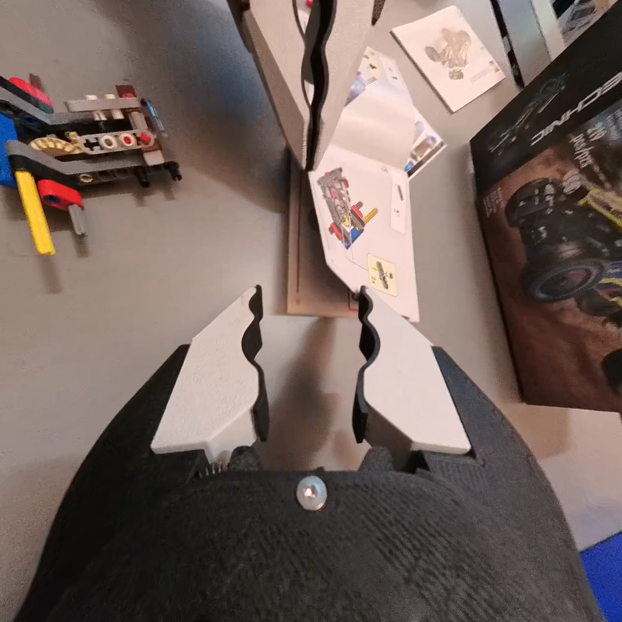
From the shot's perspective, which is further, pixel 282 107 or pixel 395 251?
pixel 395 251

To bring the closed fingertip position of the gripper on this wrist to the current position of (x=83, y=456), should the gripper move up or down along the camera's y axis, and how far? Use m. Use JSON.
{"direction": "down", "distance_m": 0.079}

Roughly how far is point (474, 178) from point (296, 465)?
0.302 m

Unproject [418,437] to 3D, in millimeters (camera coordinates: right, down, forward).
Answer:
(26, 31, 63)

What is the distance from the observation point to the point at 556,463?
215 mm

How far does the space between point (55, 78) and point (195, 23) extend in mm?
105

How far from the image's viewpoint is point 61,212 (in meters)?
0.133

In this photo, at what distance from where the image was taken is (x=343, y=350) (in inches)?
6.74

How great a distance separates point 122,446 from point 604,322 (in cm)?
25.8

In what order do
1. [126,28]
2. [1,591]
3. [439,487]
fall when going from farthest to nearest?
[126,28], [1,591], [439,487]

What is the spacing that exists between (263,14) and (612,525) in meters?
0.426

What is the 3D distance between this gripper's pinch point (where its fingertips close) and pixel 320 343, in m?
0.039

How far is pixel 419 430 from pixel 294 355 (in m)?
0.102

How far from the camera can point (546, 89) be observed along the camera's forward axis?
0.667 feet

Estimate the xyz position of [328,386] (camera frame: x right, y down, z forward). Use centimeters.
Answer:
(1.1, 4.7, 16.3)

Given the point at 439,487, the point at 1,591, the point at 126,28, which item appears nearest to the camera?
the point at 439,487

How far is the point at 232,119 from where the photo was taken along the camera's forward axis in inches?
7.11

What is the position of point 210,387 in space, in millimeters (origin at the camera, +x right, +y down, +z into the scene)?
(-29, 22, 75)

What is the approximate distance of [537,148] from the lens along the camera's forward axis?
0.205 metres

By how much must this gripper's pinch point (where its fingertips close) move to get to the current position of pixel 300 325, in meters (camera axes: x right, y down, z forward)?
(-0.007, 0.024, 0.012)

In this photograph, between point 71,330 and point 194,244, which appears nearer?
point 71,330

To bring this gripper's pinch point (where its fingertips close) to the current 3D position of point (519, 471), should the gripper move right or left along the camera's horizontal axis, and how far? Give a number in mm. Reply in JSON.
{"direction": "right", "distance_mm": 45}

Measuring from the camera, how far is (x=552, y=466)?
0.213 meters

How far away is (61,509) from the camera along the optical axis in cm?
5.0

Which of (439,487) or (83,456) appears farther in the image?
(83,456)

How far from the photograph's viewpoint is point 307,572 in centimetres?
4.1

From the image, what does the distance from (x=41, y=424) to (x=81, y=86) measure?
7.21 inches
